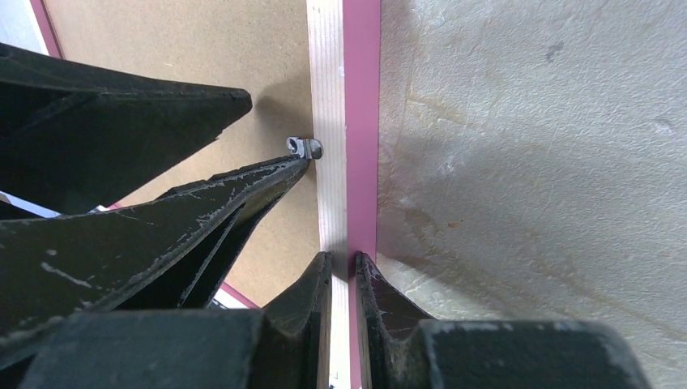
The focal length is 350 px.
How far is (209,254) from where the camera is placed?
0.107m

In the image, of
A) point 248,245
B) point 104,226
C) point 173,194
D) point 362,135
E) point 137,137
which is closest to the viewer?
point 104,226

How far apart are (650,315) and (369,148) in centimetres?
10.1

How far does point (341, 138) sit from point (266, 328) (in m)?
0.094

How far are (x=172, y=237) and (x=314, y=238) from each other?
0.100m

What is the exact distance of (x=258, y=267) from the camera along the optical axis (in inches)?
8.45

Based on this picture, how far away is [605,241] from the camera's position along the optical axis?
100mm

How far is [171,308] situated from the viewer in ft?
0.332

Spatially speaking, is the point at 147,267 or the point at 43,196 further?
the point at 43,196

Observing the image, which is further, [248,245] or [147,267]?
[248,245]

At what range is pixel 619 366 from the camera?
0.099 ft

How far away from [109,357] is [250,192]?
0.251 ft

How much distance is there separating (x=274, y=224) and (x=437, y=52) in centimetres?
12.0

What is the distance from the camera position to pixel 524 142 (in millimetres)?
105

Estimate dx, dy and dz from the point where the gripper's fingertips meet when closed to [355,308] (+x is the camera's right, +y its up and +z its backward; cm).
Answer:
(0.4, -2.2, -0.8)

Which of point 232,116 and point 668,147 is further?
point 232,116

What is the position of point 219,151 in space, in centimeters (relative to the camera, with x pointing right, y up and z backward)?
(-7.5, 2.8, -20.0)

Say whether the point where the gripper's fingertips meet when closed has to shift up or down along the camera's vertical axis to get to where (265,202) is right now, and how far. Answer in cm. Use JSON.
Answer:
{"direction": "up", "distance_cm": 2.5}

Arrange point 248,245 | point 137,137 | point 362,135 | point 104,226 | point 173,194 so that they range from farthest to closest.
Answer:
point 248,245 → point 362,135 → point 137,137 → point 173,194 → point 104,226

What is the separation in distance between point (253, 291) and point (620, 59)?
0.214 m

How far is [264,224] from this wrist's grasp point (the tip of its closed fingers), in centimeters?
6.6

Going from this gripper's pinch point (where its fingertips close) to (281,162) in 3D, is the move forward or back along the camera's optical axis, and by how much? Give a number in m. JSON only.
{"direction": "back", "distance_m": 0.024}

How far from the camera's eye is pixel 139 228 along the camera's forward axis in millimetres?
72

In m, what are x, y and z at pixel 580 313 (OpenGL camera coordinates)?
(0.074, -0.037, -0.112)

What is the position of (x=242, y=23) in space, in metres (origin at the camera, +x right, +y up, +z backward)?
(-0.047, 0.077, -0.153)

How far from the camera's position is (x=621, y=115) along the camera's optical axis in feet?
0.288

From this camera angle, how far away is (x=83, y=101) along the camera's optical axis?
3.41 inches
